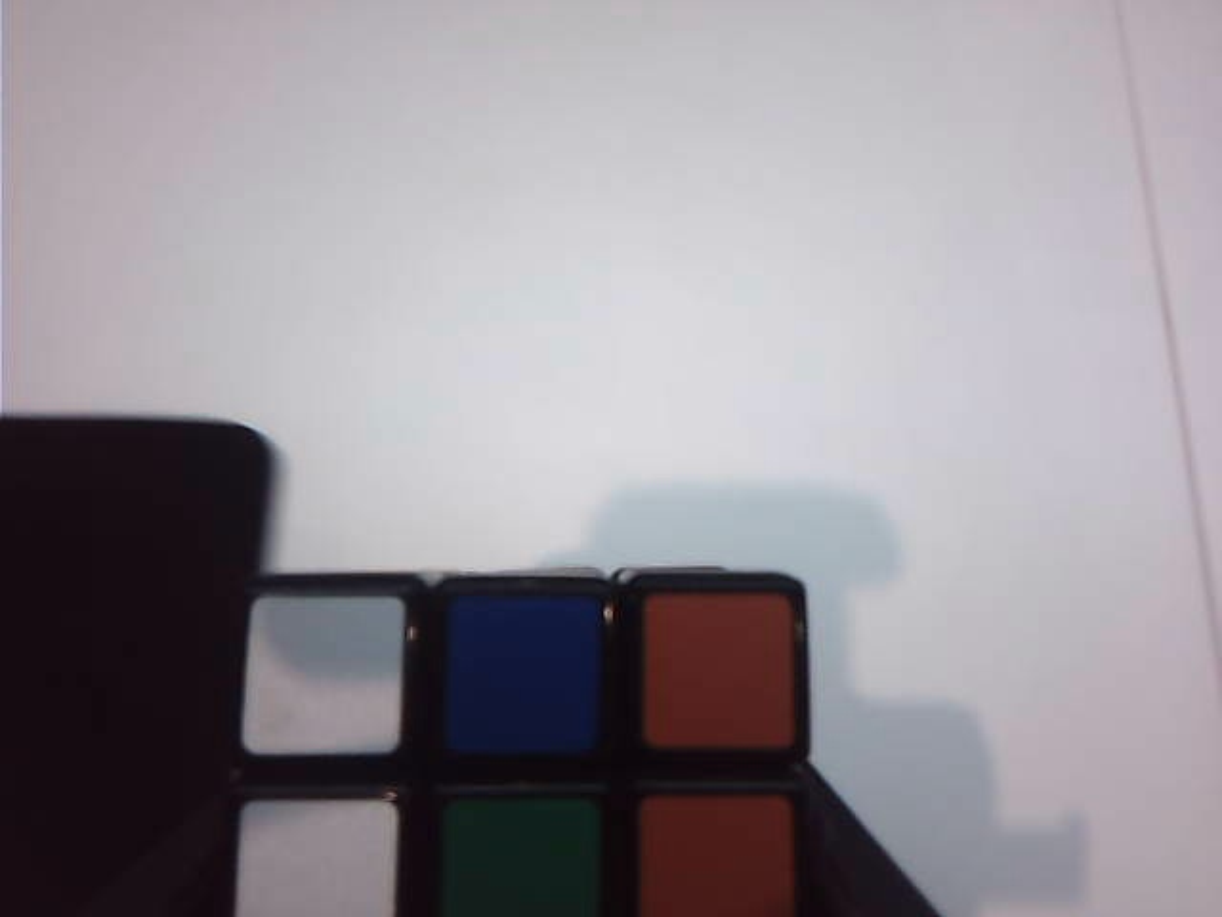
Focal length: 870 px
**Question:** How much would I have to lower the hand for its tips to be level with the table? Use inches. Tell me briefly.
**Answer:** The drop is 5.7 in.

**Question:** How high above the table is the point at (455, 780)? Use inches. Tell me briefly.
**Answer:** It's 6.0 in up.

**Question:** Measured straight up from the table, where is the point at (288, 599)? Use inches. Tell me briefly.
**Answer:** It's 6.1 in up.

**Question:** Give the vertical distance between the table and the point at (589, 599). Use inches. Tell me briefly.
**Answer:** Its height is 6.0 in.

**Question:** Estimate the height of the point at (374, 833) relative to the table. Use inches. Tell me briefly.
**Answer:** It's 6.1 in up.

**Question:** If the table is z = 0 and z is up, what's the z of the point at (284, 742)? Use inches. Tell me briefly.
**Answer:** Its height is 6.0 in.

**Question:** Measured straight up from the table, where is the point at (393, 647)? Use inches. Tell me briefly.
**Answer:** It's 6.0 in up.

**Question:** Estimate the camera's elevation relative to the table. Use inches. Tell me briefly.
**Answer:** The camera is at 9.7 in.

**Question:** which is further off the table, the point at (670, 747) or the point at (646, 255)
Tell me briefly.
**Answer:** The point at (670, 747) is higher.

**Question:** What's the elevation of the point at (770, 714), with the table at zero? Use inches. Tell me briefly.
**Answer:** Its height is 6.0 in.

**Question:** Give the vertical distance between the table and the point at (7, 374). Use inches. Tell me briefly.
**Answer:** It's 0.0 in up.

